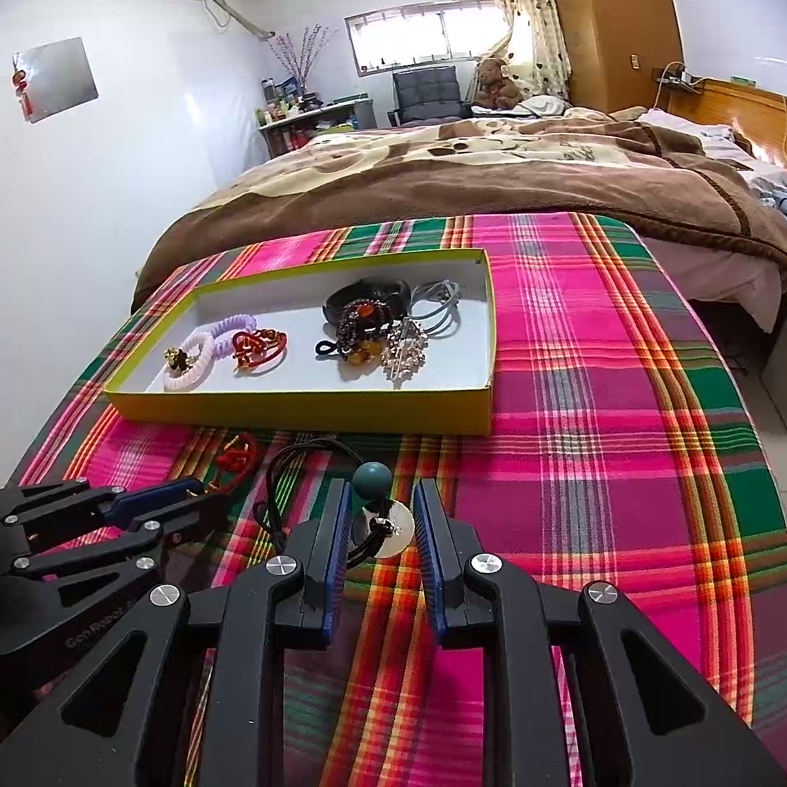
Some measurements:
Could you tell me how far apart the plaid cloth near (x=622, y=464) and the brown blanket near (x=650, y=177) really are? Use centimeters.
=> 82.9 cm
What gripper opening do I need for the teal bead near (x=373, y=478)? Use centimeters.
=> 1.3 cm
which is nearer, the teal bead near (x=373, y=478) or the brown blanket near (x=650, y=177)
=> The teal bead
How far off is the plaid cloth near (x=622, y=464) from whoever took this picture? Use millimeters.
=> 157 mm
